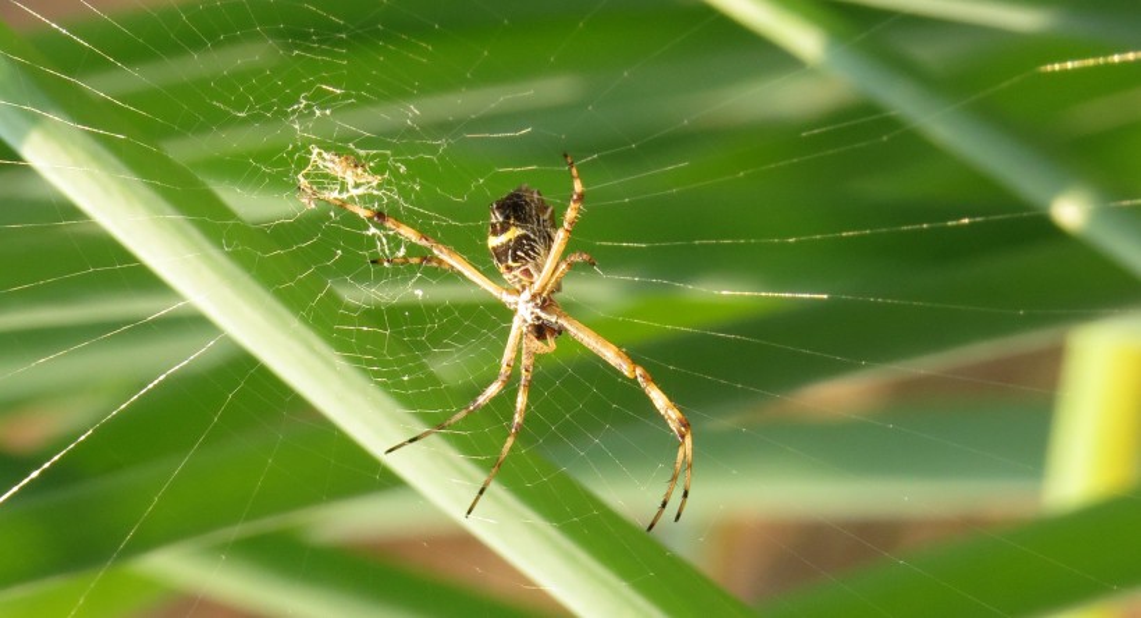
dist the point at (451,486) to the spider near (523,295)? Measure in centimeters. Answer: approx. 6.3 centimeters
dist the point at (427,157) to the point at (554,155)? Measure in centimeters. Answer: approx. 1.4 centimeters
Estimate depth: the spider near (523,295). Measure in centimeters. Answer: approx. 16.4 centimeters
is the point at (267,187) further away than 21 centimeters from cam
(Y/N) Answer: N
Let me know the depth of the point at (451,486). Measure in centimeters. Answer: approx. 10.3 centimeters
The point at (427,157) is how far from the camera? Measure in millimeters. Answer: approx. 145 millimeters
